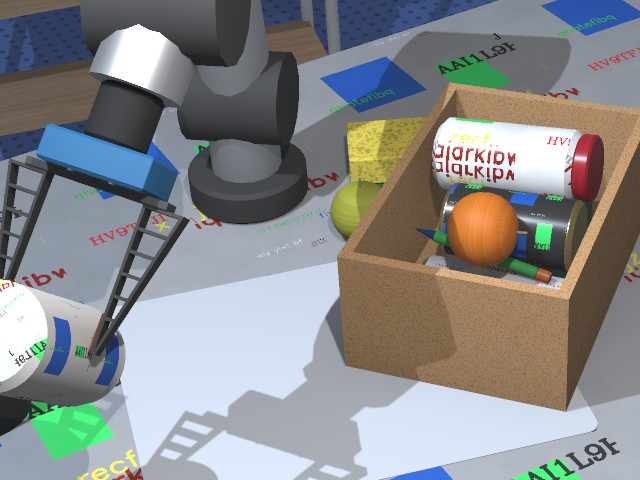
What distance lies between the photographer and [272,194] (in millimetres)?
1615

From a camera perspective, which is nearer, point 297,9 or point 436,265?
point 436,265

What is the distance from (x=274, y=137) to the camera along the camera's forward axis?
157.9 cm

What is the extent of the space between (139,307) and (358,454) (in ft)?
0.968

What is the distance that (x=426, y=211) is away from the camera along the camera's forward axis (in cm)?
155.8

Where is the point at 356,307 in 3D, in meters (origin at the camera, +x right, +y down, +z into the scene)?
(0.031, 0.058, 1.396)

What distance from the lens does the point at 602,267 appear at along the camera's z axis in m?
1.418

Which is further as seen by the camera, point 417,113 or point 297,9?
point 297,9

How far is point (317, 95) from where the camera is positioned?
5.994 feet

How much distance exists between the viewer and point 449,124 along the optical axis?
1.498 metres

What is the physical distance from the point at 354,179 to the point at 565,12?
1.443ft

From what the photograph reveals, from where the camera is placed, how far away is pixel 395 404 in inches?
54.93

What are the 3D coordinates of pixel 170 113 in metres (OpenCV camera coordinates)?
(-0.167, -0.141, 1.817)

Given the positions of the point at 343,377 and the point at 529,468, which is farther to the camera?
the point at 343,377

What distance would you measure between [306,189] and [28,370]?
0.619m

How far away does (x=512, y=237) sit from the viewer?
1.392m

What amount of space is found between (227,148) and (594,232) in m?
0.408
